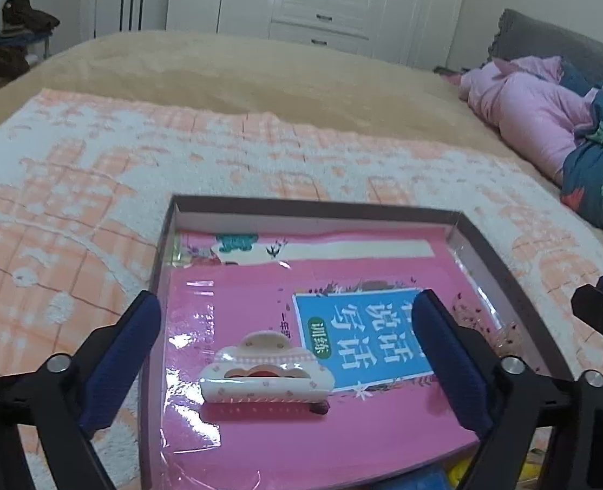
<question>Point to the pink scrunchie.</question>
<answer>can't see any pink scrunchie</answer>
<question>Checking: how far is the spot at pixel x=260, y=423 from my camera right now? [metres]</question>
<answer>0.176 meters</answer>
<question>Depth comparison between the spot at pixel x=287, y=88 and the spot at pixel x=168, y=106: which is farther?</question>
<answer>the spot at pixel x=287, y=88</answer>
